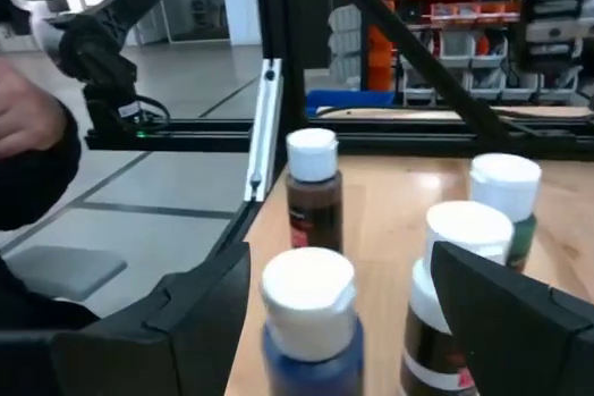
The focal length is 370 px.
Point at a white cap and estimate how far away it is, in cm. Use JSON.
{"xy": [308, 284], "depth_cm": 10.4}
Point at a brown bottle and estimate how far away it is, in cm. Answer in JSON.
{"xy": [314, 178], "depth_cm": 20.2}
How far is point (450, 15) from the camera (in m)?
1.73
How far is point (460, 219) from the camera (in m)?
0.12
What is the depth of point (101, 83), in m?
0.45
